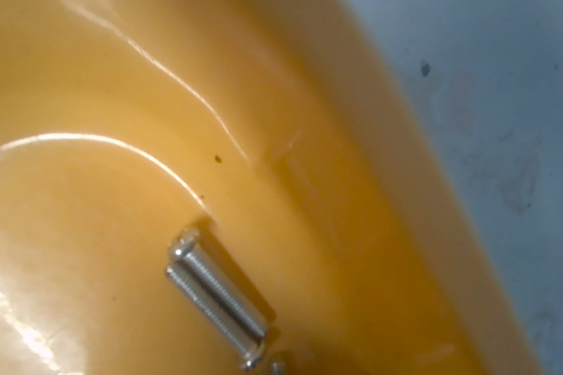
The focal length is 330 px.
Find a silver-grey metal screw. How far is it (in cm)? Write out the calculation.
Position in the image: (250, 349)
Opposite edges: (176, 262), (258, 362)
Size in pixels = sqrt((258 - 176)^2 + (362 - 262)^2) = 129 px
Actual size: about 3.4 cm
Distance from the camera = focal length * actual size / size in pixels = 330 * 3.4 / 129 = 8.7 cm
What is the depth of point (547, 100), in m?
0.11
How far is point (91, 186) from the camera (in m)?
0.08
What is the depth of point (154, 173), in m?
0.08
